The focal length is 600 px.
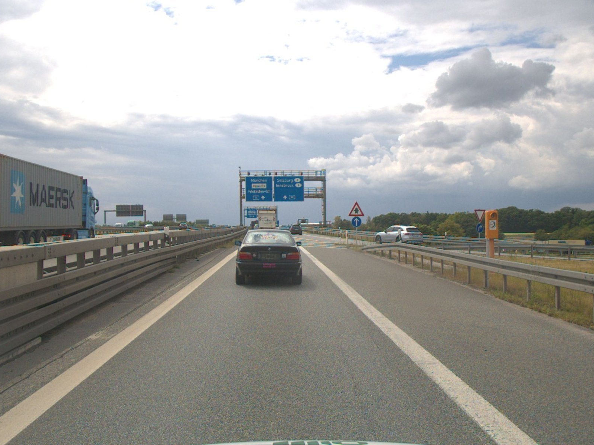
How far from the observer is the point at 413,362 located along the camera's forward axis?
6.68 metres

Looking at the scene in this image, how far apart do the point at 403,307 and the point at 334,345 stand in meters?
3.85

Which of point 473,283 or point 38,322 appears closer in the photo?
point 38,322

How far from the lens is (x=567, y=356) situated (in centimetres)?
705

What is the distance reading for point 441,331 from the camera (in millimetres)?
8596

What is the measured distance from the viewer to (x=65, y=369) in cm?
627

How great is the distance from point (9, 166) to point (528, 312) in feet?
68.2

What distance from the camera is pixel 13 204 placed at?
956 inches

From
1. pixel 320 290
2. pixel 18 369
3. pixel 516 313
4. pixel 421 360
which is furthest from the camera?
pixel 320 290

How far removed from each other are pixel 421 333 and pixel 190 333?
3228 millimetres

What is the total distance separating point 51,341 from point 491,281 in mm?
11323

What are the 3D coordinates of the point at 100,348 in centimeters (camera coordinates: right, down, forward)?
(-237, 146, 722)

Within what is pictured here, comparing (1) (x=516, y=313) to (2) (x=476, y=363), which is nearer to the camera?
(2) (x=476, y=363)

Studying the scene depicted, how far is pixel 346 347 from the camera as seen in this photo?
7.46 metres

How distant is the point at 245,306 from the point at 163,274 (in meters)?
7.03

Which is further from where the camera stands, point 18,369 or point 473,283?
point 473,283

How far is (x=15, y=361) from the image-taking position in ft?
21.1

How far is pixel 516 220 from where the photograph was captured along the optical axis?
1799cm

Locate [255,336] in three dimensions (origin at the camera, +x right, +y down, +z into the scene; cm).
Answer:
(-56, 146, 805)

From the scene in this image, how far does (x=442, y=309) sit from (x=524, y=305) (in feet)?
5.97

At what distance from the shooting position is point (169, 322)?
9.19 m

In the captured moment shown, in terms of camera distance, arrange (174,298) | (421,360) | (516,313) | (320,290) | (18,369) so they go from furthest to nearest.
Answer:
(320,290), (174,298), (516,313), (421,360), (18,369)

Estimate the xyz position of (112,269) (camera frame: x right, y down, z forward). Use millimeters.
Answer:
(-3459, 831, 11184)
